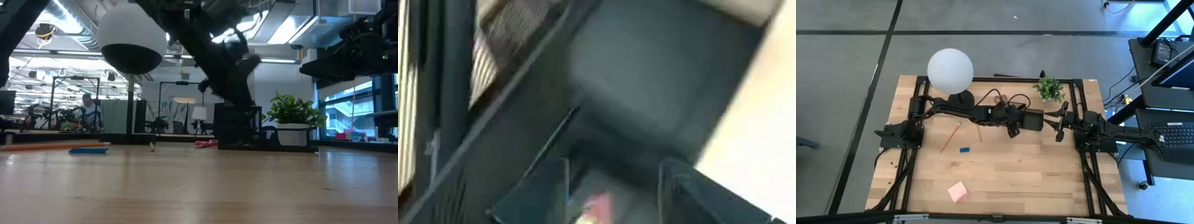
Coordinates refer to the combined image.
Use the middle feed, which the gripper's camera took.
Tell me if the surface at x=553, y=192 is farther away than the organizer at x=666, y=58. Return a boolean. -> False
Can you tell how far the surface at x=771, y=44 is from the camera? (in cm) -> 24.1 cm
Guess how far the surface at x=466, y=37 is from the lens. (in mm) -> 134 mm
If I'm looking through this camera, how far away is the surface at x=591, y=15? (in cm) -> 24.5 cm
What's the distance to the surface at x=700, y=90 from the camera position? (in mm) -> 222 mm
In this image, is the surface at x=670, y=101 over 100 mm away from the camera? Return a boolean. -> True
